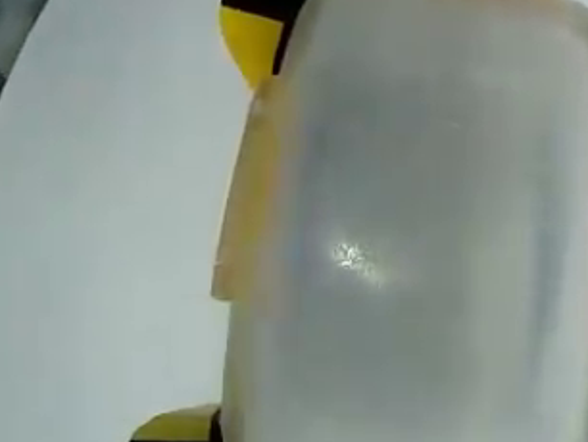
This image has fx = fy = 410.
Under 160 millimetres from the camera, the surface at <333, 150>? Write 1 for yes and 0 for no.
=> 1
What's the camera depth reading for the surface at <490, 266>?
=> 97 millimetres
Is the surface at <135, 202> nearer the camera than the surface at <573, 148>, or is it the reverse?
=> the surface at <573, 148>
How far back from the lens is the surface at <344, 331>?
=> 101 millimetres
